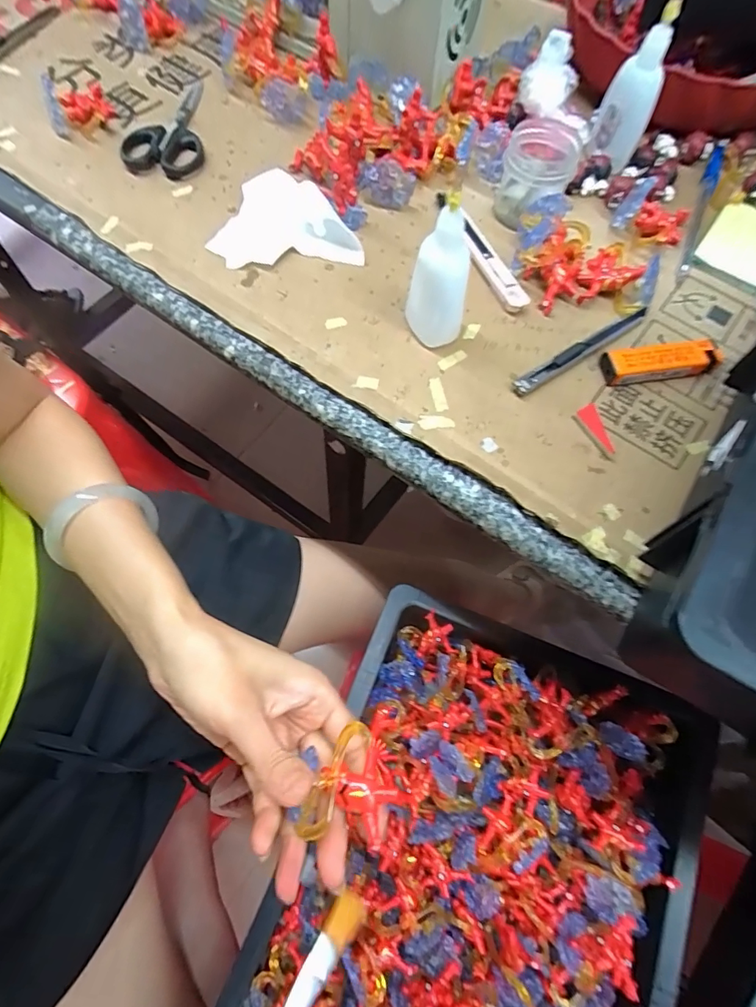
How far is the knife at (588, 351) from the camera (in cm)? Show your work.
Edges: (513, 392), (645, 312)
Physical span across the view: about 11.0 cm
Apparent span = sqrt((645 - 513)^2 + (392 - 312)^2) = 154 px
Focal length: about 450 px
Depth = focal length * physical span / apparent span = 450 * 11.0 / 154 = 32.1 cm
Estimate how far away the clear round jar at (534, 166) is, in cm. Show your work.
Edges: (550, 117), (515, 230)
Physical span across the view: about 9.2 cm
Apparent span = sqrt((550 - 515)^2 + (230 - 117)^2) = 118 px
Depth = focal length * physical span / apparent span = 450 * 9.2 / 118 = 35.1 cm
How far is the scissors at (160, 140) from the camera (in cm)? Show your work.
Edges: (120, 154), (203, 89)
Physical span across the view: about 9.2 cm
Apparent span = sqrt((203 - 120)^2 + (154 - 89)^2) = 105 px
Depth = focal length * physical span / apparent span = 450 * 9.2 / 105 = 39.4 cm
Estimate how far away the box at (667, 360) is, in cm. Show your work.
Edges: (601, 369), (720, 355)
Physical span across the view: about 8.3 cm
Apparent span = sqrt((720 - 601)^2 + (369 - 355)^2) = 120 px
Depth = focal length * physical span / apparent span = 450 * 8.3 / 120 = 31.1 cm
